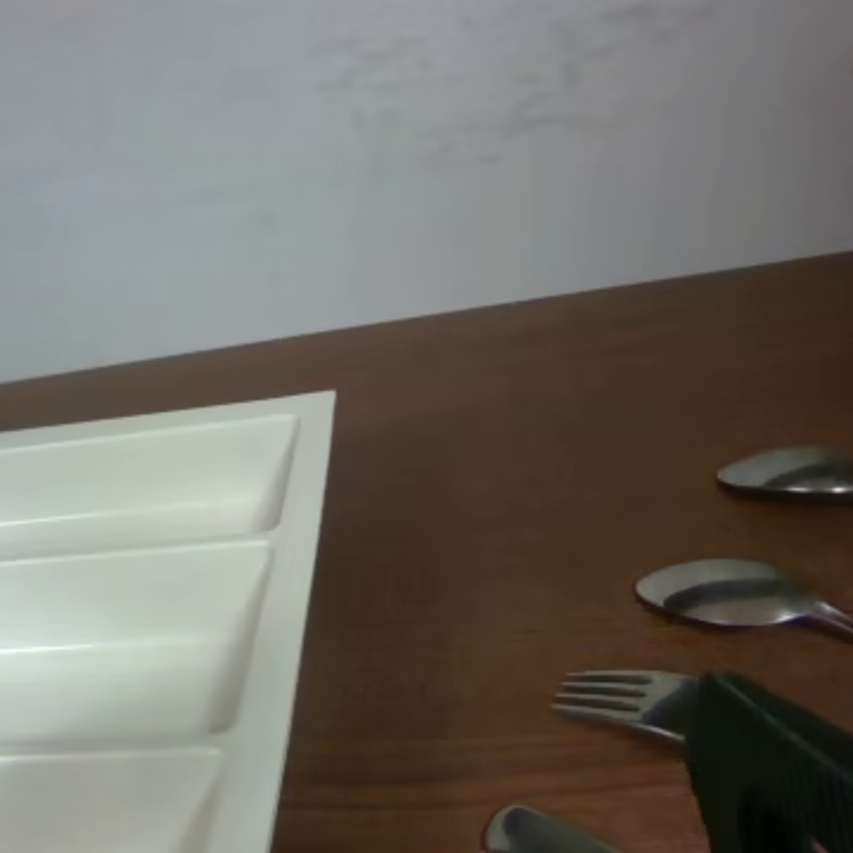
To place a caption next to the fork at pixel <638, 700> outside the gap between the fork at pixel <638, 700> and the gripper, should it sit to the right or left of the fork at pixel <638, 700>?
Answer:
Right.
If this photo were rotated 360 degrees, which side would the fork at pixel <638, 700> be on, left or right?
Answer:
Right.
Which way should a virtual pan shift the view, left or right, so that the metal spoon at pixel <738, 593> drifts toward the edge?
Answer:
Left.
